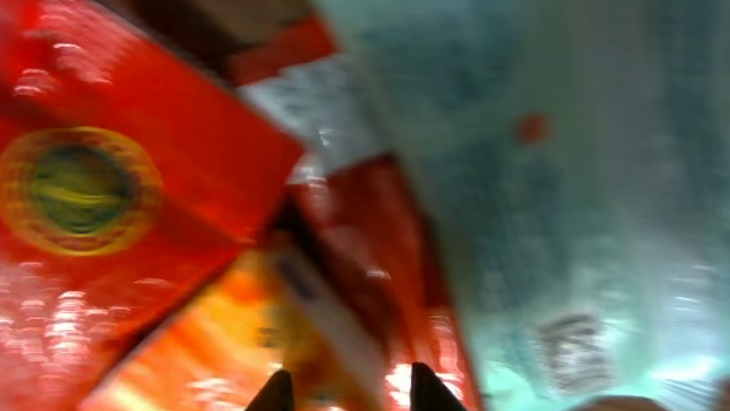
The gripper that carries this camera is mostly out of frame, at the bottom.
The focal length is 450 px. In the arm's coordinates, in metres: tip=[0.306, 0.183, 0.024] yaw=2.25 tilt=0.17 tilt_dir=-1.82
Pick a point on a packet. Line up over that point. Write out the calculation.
Packet: at (84, 204)
Where the gripper would land: (341, 398)
Gap right in the picture ~ -0.054 m
Gap up in the picture ~ 0.041 m
Picture right, in the arm's axes = (cos(yaw), sin(yaw)) = (cos(2.25), sin(2.25)) = (-0.628, 0.778)
Picture up, in the arm's axes = (-sin(yaw), cos(yaw)) = (-0.778, -0.628)
Move = gap right * picture right + gap up * picture up = -0.054 * (-0.628, 0.778) + 0.041 * (-0.778, -0.628) = (0.002, -0.068) m
Goal = tip + move = (0.306, 0.183) + (0.002, -0.068) = (0.308, 0.115) m
Length of the move = sqrt(0.002**2 + (-0.068)**2) = 0.068 m
Lined up to begin with (within 0.02 m)? 0.068 >= 0.02, so no
